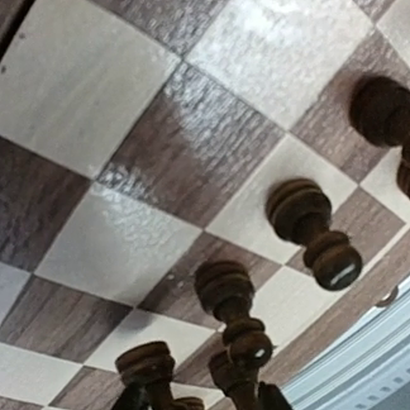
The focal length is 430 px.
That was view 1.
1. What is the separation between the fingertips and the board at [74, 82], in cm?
7.7 centimetres
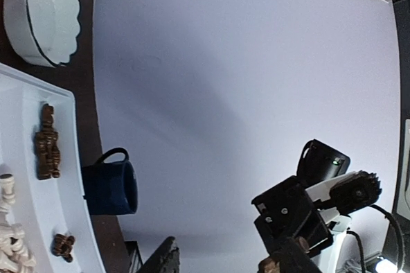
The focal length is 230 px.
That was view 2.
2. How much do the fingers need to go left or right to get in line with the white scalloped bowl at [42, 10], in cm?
24.1 centimetres left
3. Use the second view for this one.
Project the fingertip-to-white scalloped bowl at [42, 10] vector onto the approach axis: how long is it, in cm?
18.6 centimetres
